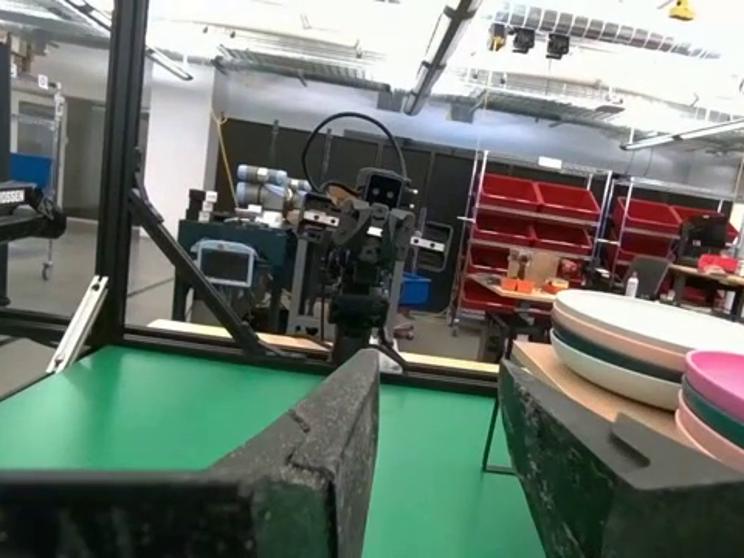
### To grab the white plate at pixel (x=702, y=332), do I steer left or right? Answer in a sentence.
For alignment with the white plate at pixel (x=702, y=332), the direction of travel is right.

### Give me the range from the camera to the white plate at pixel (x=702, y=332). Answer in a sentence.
From where the picture was taken, the white plate at pixel (x=702, y=332) is about 38.4 cm away.

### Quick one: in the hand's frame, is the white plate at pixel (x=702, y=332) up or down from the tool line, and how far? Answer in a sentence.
For the arm to point straight at the white plate at pixel (x=702, y=332), its up/down shift in the gripper's own frame is 11.6 cm down.

